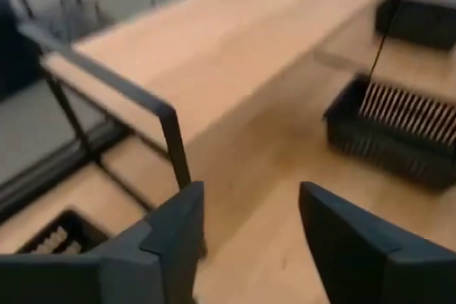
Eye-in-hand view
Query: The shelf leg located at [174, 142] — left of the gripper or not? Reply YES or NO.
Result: YES.
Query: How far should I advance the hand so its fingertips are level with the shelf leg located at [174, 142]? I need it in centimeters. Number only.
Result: 5.9
